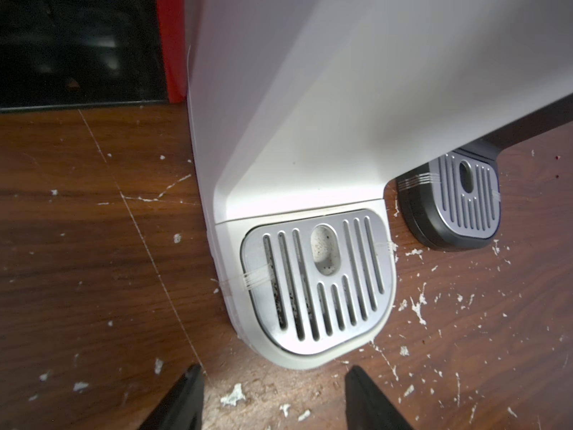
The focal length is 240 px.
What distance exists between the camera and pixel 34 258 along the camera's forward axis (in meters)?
0.10

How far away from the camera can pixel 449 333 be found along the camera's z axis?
8.67 inches

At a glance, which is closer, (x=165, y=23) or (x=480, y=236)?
(x=165, y=23)

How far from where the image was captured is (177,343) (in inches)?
4.70

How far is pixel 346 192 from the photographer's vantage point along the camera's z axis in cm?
15.5

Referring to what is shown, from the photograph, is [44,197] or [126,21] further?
[126,21]

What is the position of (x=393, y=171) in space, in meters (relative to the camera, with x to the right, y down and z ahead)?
(0.063, -0.024, 0.150)

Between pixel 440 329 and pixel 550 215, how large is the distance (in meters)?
0.29

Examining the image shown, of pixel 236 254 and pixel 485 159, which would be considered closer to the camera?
pixel 236 254

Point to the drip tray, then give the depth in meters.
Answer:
(315, 283), 0.139 meters

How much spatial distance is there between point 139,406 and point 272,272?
0.09 meters

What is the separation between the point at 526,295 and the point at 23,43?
47.5 centimetres

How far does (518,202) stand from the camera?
324 mm

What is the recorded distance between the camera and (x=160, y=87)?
0.449 ft

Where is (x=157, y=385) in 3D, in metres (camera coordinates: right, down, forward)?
(-0.065, 0.079, 0.112)

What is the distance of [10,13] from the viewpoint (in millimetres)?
110

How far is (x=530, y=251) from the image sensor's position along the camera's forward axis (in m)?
0.32

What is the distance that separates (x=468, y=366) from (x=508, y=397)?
7.4 cm
